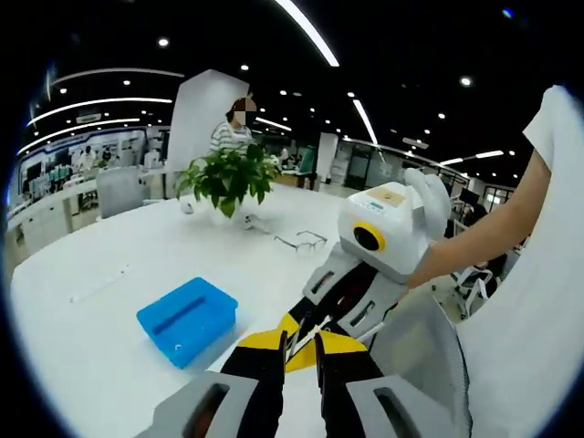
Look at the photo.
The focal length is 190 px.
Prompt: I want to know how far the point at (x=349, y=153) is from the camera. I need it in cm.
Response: Approx. 514.3 cm.

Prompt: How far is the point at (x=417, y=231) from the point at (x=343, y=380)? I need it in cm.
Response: Approx. 9.7 cm.

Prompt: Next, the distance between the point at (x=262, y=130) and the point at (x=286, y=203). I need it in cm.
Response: Approx. 476.4 cm.

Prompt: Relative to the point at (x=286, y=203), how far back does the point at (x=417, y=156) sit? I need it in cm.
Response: Approx. 332.9 cm.

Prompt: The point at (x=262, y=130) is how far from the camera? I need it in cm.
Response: Approx. 485.4 cm.

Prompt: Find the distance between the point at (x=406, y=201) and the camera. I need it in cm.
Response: Approx. 11.4 cm.

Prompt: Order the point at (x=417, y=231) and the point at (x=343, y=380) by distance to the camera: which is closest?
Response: The point at (x=343, y=380).

